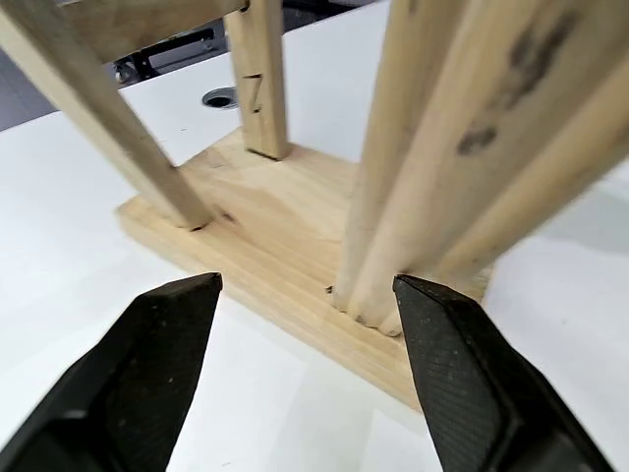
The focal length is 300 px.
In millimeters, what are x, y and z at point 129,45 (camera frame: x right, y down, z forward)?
(-86, -99, 138)

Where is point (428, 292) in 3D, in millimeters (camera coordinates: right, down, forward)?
(29, 9, 76)

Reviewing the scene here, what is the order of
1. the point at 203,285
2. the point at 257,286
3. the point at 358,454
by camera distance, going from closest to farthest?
the point at 203,285 → the point at 358,454 → the point at 257,286

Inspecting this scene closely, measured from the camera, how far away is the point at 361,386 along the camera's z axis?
6.37 inches

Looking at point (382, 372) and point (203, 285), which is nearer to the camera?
point (203, 285)

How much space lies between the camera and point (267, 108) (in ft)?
0.753

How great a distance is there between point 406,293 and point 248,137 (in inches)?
8.89

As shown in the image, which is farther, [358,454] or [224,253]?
[224,253]

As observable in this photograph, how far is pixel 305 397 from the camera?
0.160 meters

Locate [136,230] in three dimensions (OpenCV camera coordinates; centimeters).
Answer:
(-13.2, -2.0, 22.2)

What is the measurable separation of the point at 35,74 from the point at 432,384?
0.175m

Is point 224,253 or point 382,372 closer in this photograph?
point 382,372

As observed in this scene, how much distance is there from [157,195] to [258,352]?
110 mm

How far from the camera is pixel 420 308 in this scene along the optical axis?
79 millimetres

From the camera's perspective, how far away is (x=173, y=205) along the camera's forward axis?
183 millimetres

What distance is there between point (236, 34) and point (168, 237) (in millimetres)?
144

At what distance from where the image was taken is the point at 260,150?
264 millimetres

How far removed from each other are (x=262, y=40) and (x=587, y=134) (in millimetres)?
200

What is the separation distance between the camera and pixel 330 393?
0.527 feet

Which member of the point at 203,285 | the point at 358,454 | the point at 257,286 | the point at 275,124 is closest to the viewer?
the point at 203,285

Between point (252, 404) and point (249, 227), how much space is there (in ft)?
0.368

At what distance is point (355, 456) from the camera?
0.143 m

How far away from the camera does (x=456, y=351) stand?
6.2cm
